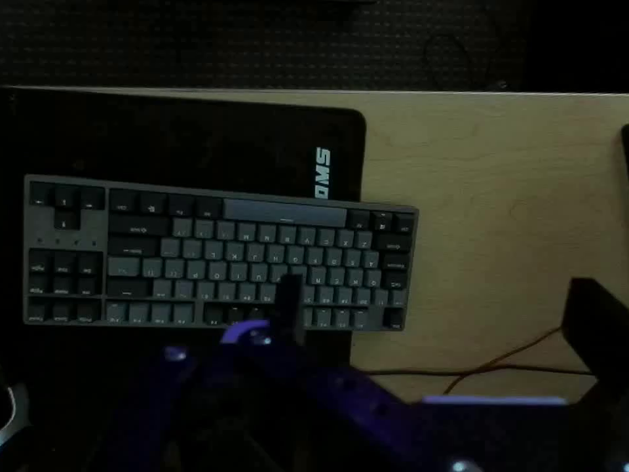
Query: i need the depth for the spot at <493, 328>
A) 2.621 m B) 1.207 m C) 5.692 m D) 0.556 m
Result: D
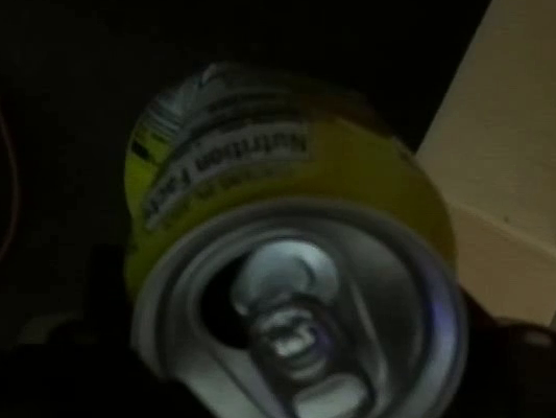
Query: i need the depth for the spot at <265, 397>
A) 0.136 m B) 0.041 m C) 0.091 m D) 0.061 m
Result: A
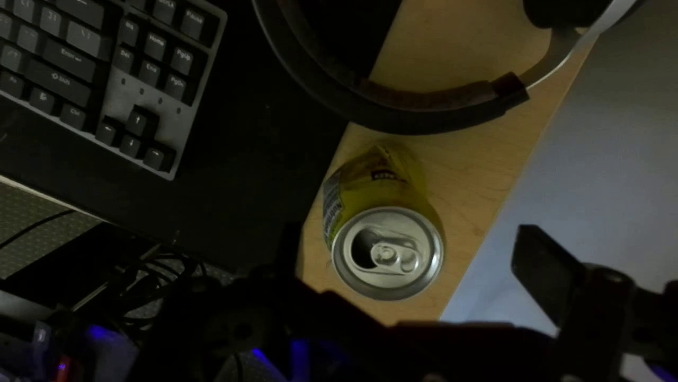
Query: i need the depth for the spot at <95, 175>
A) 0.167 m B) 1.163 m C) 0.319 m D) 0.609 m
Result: C
